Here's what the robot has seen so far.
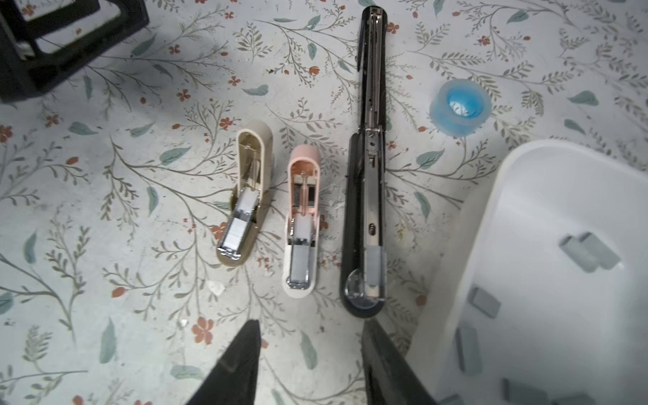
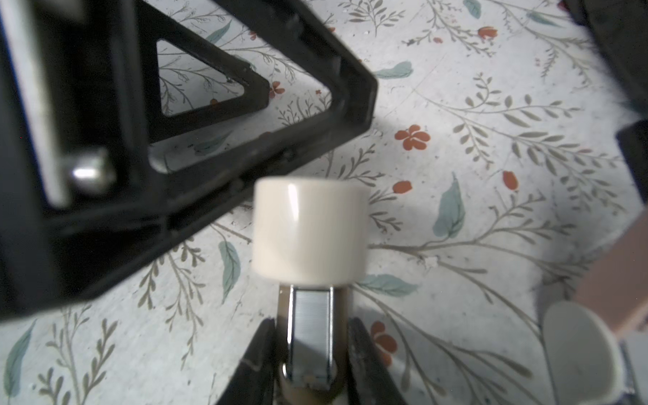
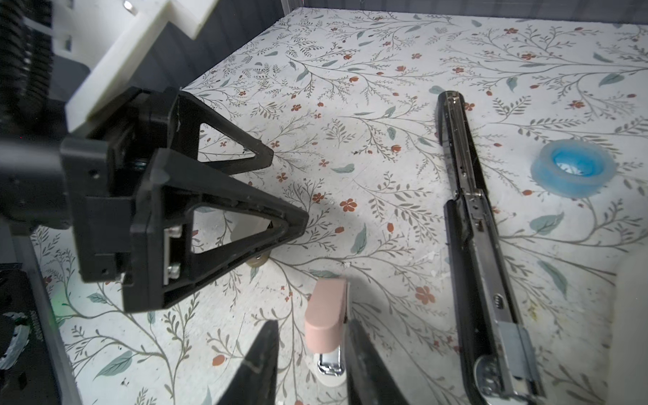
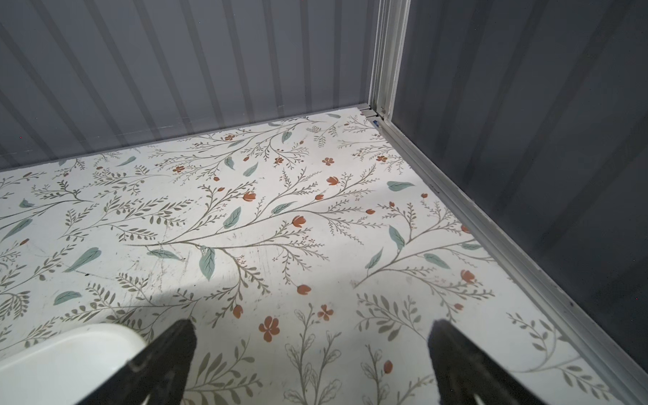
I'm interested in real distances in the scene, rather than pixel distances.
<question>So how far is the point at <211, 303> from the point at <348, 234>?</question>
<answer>5.5 in</answer>
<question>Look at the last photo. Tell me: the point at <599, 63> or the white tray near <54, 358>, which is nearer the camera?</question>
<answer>the white tray near <54, 358></answer>
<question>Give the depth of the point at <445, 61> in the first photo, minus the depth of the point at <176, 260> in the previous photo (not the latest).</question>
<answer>6.6 in</answer>
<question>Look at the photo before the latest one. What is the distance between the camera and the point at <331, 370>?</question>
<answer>7.0 in</answer>
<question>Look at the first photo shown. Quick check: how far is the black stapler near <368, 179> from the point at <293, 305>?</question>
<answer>4.5 in</answer>
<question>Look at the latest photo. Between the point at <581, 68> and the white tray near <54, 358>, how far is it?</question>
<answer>16.0 in</answer>
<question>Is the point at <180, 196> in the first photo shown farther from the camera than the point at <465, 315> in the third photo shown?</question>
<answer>yes</answer>
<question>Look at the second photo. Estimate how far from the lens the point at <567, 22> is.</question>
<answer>6.1 in</answer>
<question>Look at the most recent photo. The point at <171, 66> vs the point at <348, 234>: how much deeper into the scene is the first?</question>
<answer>4.1 in</answer>
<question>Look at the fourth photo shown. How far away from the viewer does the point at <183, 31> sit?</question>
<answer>13.3 in</answer>
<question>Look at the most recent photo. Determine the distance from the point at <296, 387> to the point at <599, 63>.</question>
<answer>12.4 in</answer>
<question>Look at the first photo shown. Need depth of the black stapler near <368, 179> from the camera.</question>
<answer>7.9 in</answer>
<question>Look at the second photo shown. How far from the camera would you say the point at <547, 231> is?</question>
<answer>4.3 in</answer>
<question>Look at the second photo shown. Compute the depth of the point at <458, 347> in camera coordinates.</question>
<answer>3.8 in</answer>
